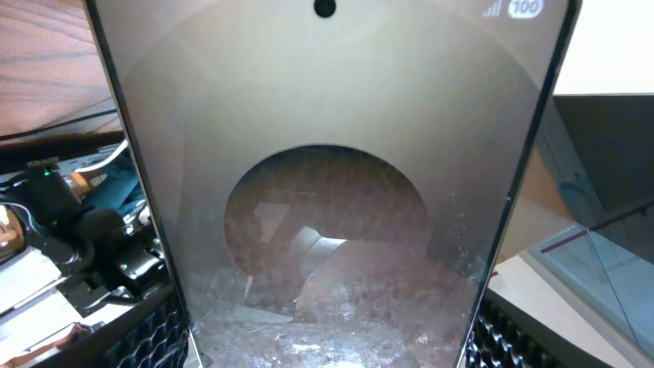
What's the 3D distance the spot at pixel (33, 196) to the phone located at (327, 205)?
19.0 inches
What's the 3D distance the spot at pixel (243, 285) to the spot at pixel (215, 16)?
2.4 inches
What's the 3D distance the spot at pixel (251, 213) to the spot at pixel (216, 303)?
1.2 inches
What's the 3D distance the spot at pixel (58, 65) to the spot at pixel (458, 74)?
13.7 inches
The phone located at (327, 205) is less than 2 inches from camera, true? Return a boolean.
false
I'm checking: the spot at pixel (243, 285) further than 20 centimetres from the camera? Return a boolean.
false
